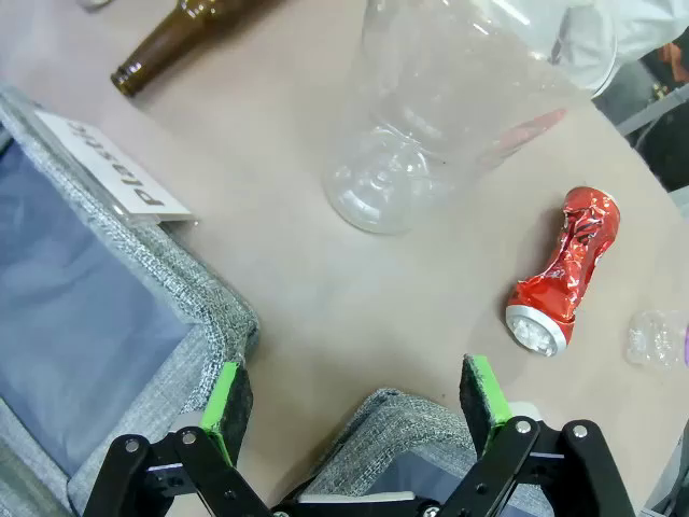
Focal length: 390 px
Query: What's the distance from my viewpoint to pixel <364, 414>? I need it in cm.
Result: 24.0
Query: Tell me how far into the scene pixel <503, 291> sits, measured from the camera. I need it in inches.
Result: 10.7
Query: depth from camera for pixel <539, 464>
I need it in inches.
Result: 3.4
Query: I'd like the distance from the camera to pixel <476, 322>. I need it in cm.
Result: 26.7
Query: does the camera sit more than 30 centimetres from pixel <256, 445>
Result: no
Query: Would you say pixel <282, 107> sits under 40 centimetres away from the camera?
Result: yes
